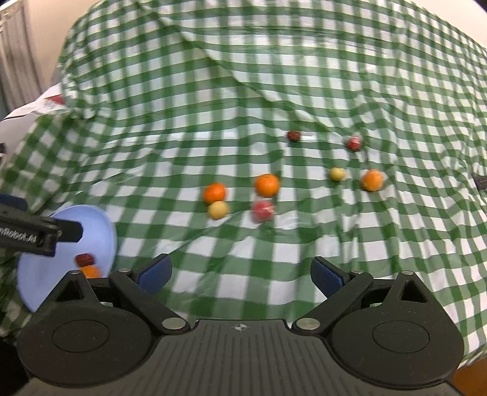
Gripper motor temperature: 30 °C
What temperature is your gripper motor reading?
My gripper motor is reading 30 °C.
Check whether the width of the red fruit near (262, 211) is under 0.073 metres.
Yes.
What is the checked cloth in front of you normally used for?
It is normally used to cover and protect a table.
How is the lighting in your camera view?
Bright and fairly even
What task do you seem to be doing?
I seem to be sorting or gathering small round fruit-like items from the table onto a plate.
